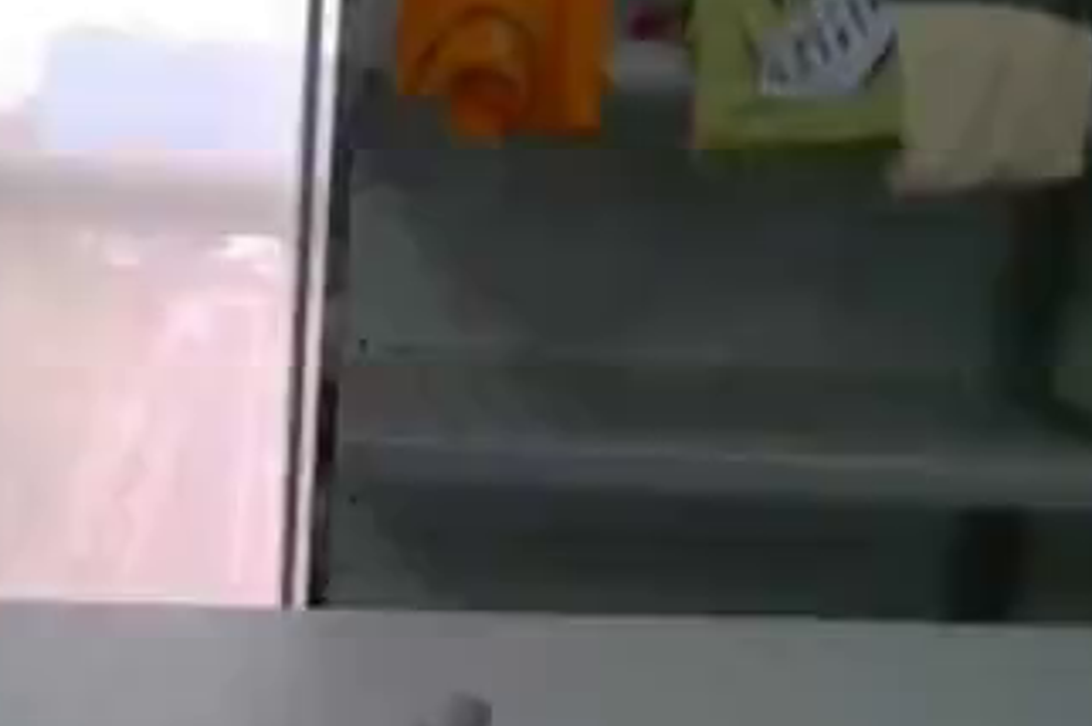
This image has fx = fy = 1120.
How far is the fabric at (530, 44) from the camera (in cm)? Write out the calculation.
Actual span ≈ 18.1 cm
Edges: (398, 44), (608, 44)
Span in pixels = 608 - 398 = 210 px
Distance from the camera = focal length * actual span / span in pixels = 1120 * 18.1 / 210 = 96.5 cm
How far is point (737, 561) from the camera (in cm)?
151.0
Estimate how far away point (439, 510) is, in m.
1.456
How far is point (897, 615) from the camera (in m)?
1.555
